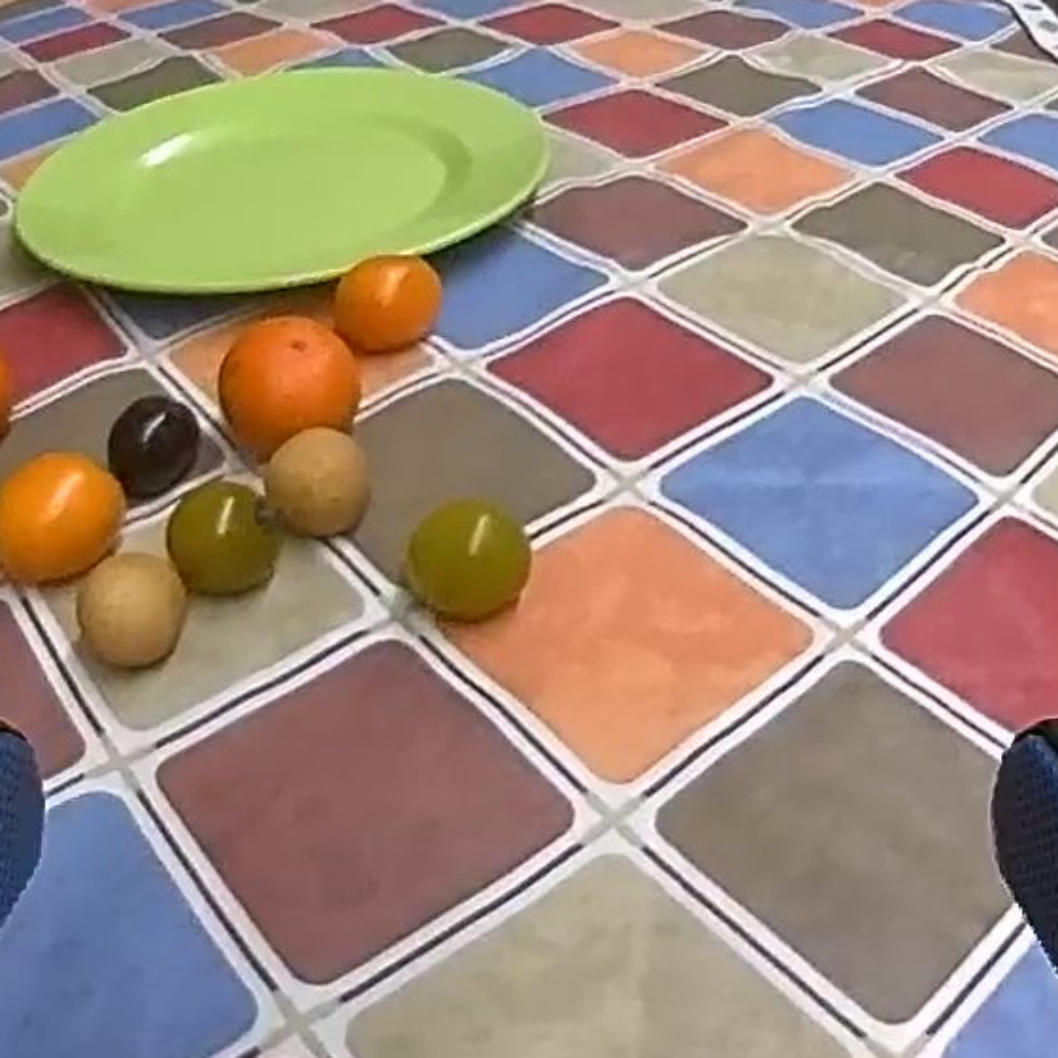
Operator: With respect to the green fruit near 464,555, is the green plate near 234,189 on the right or the left as seen in the photo?
Robot: Left
Operator: Please say whether the green fruit near 464,555 is too wide for gripper fingers that open to 40 mm.
Robot: No
Operator: For the green plate near 234,189 to reach the green fruit near 464,555, which depth direction relative to the camera is needed: farther or closer?
Robot: Closer
Operator: The green fruit near 464,555 stays where it is. Does the green plate near 234,189 need to move up or down in the image to get there?
Robot: Down
